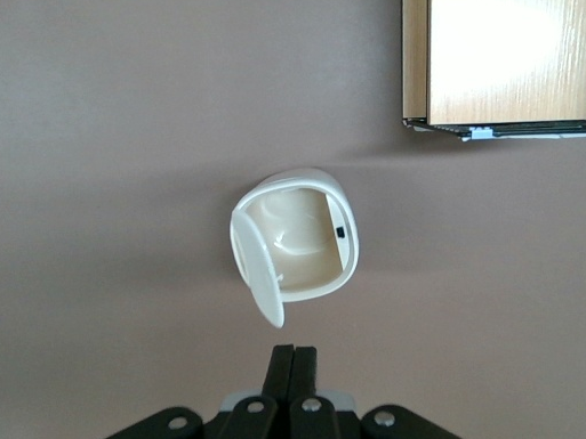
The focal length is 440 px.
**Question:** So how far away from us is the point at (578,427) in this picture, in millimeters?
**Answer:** 652 millimeters from the camera.

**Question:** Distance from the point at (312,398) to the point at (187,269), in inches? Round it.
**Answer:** Roughly 22 inches in a straight line.

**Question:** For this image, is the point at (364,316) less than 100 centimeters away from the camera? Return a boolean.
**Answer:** True

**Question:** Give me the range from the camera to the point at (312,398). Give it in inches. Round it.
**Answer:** Close to 4 inches.

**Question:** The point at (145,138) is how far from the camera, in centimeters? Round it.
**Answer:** About 60 centimeters.

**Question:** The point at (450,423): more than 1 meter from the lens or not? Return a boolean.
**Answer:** False

